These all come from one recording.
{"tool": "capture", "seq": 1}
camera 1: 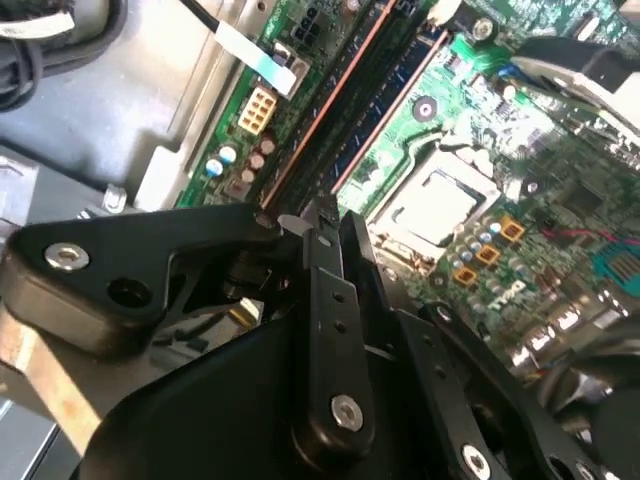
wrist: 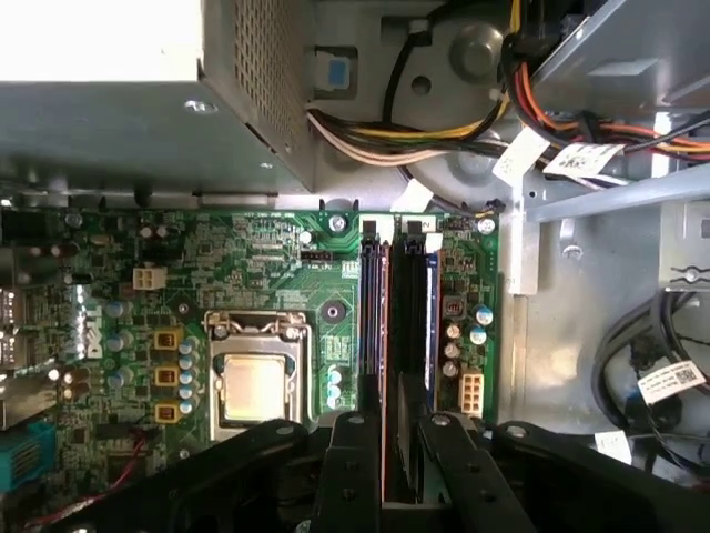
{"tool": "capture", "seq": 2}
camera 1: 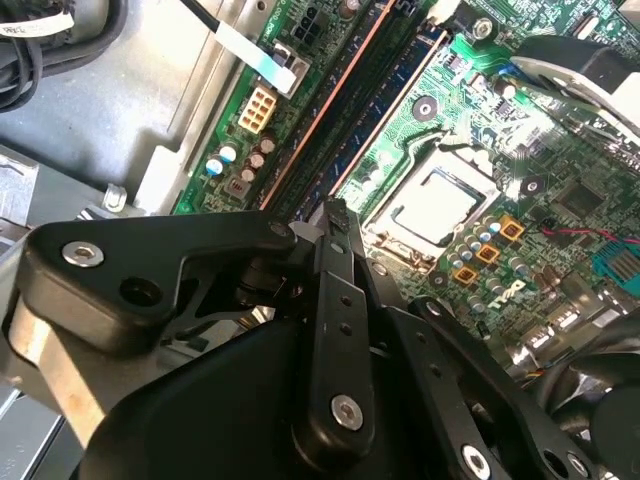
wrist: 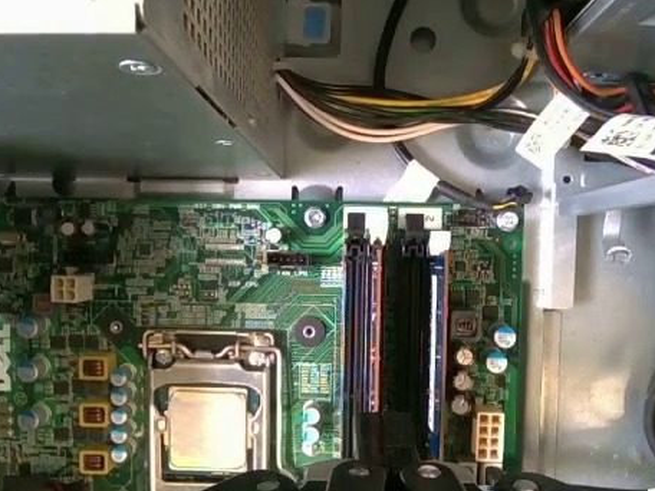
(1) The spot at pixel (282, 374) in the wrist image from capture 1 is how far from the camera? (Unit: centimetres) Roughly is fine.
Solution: 22 centimetres
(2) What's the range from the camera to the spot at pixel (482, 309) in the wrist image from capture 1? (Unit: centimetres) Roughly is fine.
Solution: 21 centimetres
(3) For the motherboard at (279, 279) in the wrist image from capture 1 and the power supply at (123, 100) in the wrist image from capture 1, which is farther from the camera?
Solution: the motherboard
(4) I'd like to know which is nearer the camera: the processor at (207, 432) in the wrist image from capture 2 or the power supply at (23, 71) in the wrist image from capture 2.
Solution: the power supply
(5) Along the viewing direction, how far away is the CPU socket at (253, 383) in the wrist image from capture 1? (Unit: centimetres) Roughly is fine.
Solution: 22 centimetres
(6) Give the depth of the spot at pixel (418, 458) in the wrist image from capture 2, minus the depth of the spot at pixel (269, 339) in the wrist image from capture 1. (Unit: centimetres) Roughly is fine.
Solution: -9 centimetres
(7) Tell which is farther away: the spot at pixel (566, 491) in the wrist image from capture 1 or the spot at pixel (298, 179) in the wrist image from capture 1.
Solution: the spot at pixel (298, 179) in the wrist image from capture 1
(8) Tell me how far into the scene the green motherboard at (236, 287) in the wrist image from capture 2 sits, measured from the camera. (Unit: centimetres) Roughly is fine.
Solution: 22 centimetres
